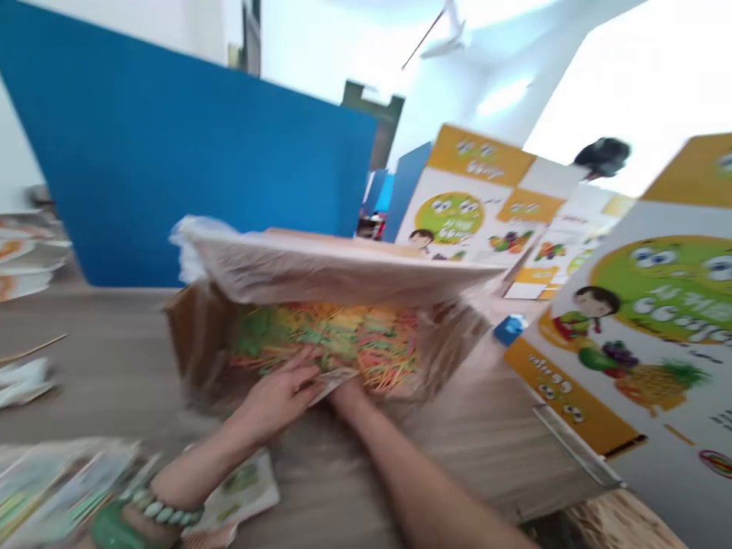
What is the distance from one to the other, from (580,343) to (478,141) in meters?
0.576

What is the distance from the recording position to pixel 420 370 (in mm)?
417

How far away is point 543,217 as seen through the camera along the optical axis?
0.677 m

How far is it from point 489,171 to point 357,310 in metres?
0.534

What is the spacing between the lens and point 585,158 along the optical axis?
1.018m

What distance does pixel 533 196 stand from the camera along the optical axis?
0.620m

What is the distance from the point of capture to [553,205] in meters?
0.664

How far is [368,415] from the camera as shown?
0.315 metres

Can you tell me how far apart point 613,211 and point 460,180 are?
27.82 inches

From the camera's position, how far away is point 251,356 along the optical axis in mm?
450

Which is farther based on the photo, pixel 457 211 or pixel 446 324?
pixel 457 211

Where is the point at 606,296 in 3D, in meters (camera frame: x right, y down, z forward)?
(0.405, 0.050, 0.369)

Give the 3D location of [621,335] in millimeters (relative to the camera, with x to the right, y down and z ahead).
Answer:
(406, 129, 344)

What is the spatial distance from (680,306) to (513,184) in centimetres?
47.4

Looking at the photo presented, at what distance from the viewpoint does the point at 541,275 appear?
93.7cm

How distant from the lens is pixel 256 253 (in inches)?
9.22

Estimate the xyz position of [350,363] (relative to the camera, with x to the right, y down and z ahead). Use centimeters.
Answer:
(-2.5, 19.1, 38.4)

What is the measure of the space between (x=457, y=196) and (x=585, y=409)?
24.81 inches

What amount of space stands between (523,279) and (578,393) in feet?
2.157
